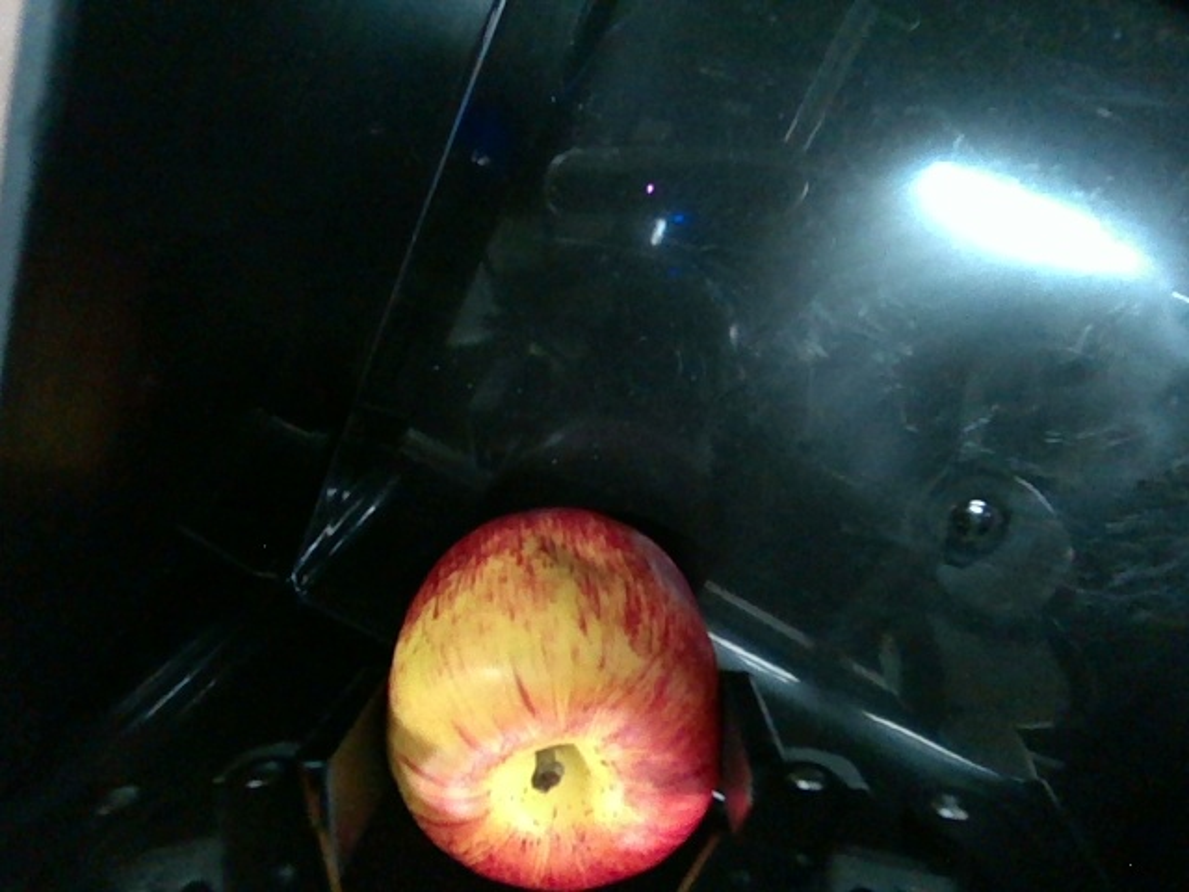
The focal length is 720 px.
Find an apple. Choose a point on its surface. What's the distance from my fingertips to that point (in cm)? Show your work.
Where the fingertips would meet: pixel (555, 726), depth: about 16.4 cm
Apple: pixel (554, 679), depth: about 12.7 cm
Ahead = object depth - fingertip depth = 12.7 - 16.4 = -3.7 cm
Right of the fingertips: about 0.2 cm
Down from the fingertips: about -2.2 cm
Distance = sqrt(ahead^2 + right^2 + down^2) = sqrt((-3.7)^2 + 0.2^2 + (-2.2)^2) = 4.3 cm
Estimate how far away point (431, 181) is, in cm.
15.7
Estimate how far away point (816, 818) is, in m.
0.102
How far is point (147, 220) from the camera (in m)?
0.088
